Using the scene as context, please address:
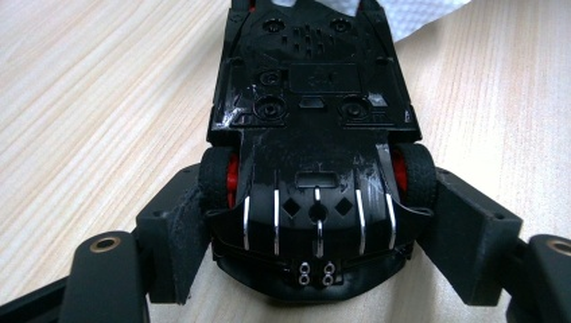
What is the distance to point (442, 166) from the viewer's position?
11.5cm

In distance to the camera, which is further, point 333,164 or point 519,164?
point 519,164

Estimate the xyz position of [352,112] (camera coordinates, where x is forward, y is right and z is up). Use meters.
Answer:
(0.081, 0.019, 0.014)

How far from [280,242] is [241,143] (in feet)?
0.091

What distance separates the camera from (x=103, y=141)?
0.144 metres

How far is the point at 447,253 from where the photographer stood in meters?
0.073

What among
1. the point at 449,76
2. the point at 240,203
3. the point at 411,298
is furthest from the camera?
the point at 449,76

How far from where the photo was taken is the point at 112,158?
0.138 meters

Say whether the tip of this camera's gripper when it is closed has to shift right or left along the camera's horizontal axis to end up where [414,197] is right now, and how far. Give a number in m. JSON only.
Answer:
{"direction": "right", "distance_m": 0.022}

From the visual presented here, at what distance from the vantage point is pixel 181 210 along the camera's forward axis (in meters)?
0.066

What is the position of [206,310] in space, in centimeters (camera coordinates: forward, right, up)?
(9.9, -2.6, -5.1)

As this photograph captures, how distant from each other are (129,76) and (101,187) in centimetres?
7.2

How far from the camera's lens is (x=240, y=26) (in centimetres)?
10.3

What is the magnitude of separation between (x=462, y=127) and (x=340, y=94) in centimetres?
7.1

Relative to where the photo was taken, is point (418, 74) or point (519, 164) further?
point (418, 74)

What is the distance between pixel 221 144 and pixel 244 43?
3.8 cm

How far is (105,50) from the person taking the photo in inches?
7.23

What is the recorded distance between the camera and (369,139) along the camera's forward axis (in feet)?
0.251

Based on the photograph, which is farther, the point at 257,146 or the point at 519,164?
the point at 519,164

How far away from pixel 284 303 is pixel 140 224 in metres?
0.058

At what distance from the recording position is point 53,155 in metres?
0.144

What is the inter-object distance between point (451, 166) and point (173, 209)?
104 mm

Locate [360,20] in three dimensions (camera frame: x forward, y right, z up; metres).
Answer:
(0.102, 0.027, 0.049)

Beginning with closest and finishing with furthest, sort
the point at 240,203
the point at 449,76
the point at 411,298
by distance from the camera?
1. the point at 240,203
2. the point at 411,298
3. the point at 449,76

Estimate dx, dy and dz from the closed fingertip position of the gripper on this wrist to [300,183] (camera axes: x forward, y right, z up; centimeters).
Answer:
(-4.2, -0.7, 0.1)

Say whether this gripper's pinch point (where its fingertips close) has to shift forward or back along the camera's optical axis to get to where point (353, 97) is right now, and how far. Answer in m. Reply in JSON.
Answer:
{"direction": "back", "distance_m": 0.029}

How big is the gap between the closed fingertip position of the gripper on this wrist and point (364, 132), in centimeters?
3.9
